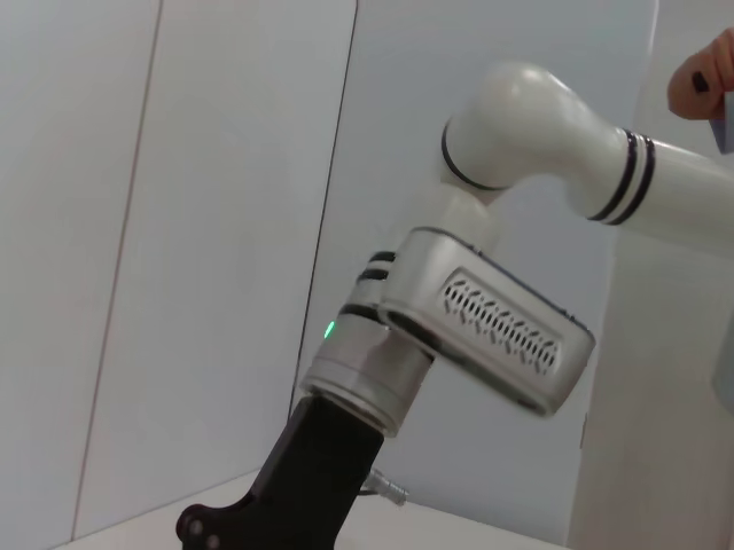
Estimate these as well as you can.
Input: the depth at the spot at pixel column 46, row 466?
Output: Maybe 22.4 inches.
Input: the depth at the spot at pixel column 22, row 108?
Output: Maybe 19.4 inches.
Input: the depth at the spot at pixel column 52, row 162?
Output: Maybe 20.7 inches.
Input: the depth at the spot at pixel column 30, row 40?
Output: Maybe 19.2 inches.
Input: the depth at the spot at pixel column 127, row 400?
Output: Maybe 25.7 inches.
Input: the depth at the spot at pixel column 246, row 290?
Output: Maybe 32.4 inches.
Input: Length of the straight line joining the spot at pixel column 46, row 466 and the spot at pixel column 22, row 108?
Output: Best guess: 11.1 inches.
